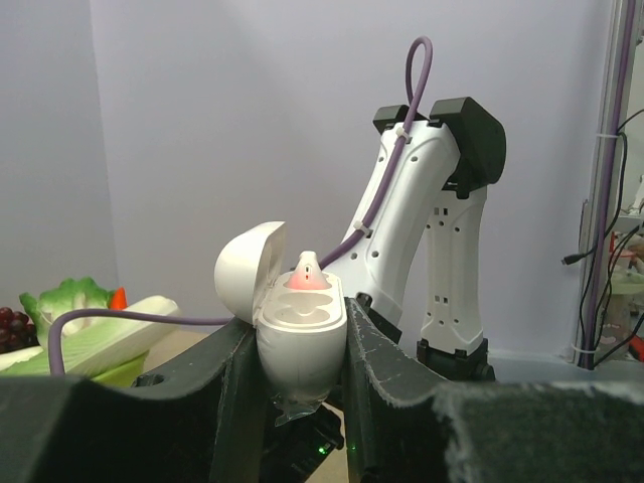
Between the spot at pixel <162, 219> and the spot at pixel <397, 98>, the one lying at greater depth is the spot at pixel <162, 219>.
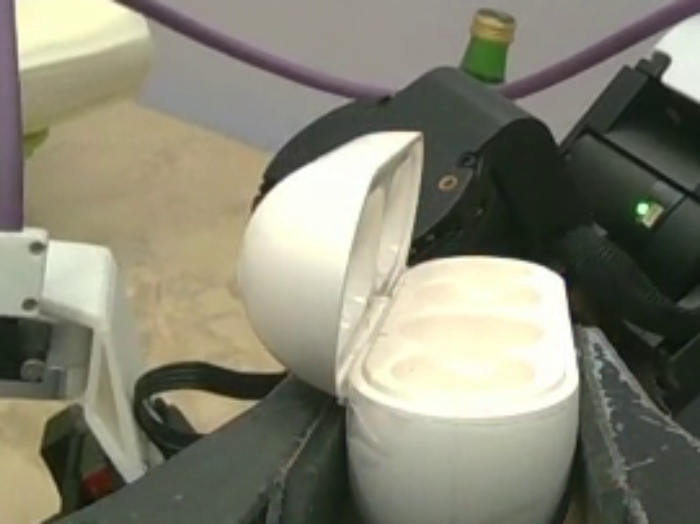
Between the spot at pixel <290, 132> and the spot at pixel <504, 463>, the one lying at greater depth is the spot at pixel <290, 132>.
